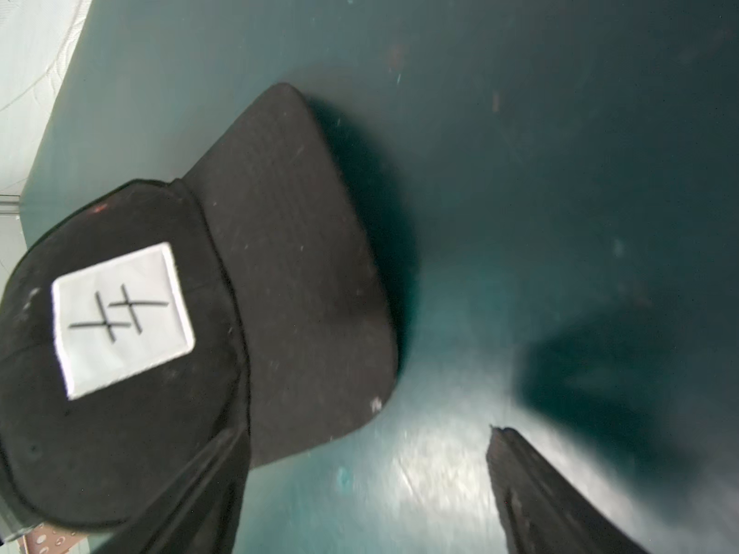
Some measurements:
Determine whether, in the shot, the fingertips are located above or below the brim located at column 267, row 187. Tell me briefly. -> The fingertips appear below the brim located at column 267, row 187 in the shot.
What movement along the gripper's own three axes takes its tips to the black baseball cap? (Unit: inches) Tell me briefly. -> 3.2 inches left, 0.2 inches up and 2.4 inches forward.
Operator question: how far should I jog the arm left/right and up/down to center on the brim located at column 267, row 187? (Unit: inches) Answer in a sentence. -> The offset is 1.7 inches left and 2.2 inches up.
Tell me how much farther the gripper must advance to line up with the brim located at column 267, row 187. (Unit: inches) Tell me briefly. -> Looks like 2.9 inches.
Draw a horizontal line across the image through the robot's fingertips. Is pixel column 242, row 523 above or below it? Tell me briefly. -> In the image, pixel column 242, row 523 is below the robot's fingertips.
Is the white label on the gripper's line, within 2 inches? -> no
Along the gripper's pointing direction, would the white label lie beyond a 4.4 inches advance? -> no
